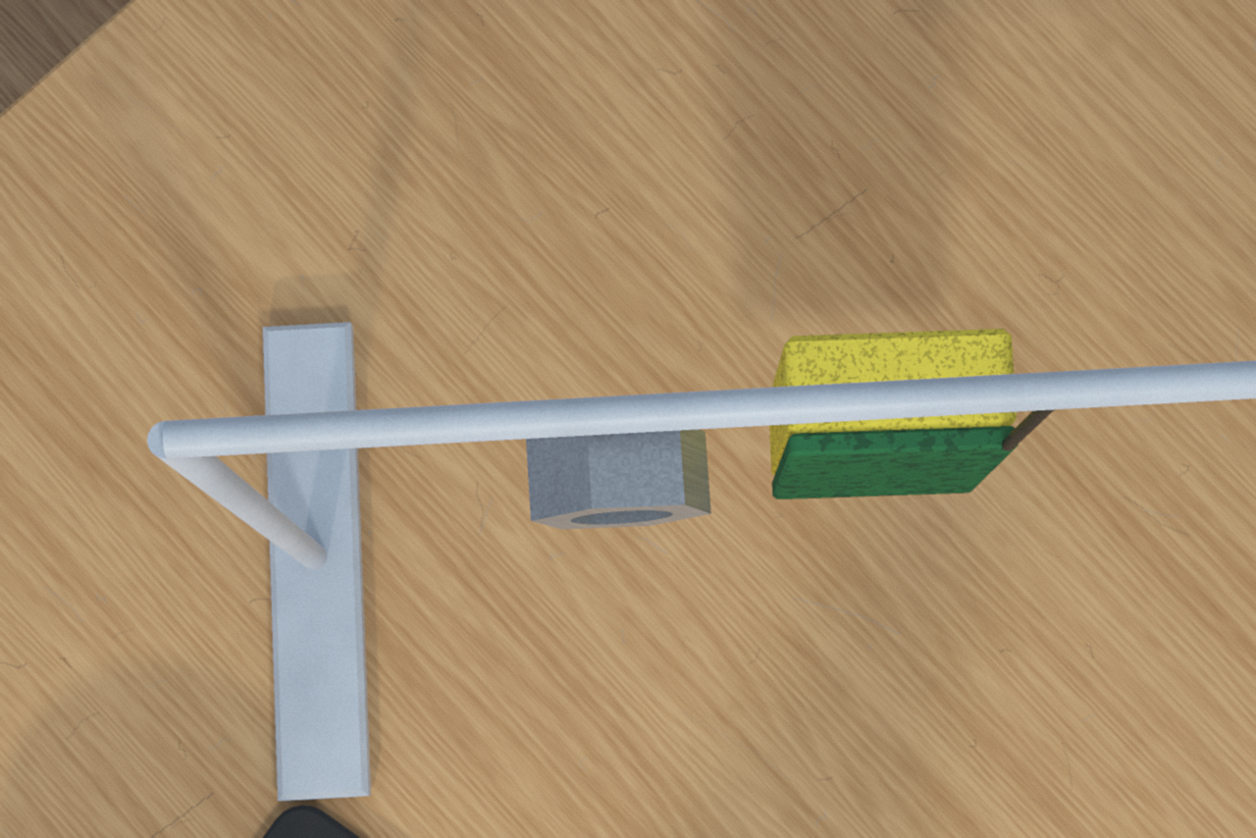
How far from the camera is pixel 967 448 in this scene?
0.629m

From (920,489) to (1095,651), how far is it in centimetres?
13.6

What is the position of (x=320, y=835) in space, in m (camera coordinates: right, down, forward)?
(-0.102, 0.138, 0.789)

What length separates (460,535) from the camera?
81.4 cm

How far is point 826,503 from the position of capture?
815 mm

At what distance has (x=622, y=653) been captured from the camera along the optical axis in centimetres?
80.7

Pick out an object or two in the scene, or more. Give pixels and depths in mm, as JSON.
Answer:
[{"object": "sponge", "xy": [891, 442], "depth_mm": 629}]

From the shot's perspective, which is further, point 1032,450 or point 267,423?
point 1032,450

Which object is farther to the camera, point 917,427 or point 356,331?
point 356,331

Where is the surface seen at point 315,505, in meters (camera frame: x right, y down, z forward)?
(-0.105, 0.029, 0.803)

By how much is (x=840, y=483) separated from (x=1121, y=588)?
0.167 metres

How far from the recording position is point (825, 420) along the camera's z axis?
54.5 cm

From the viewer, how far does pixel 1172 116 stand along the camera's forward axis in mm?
837

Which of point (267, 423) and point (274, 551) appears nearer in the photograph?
point (267, 423)

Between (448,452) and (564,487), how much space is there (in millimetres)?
262

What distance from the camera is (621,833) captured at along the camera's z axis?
79.7 centimetres

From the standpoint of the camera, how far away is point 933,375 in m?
0.632

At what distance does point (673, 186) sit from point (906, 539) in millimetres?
147
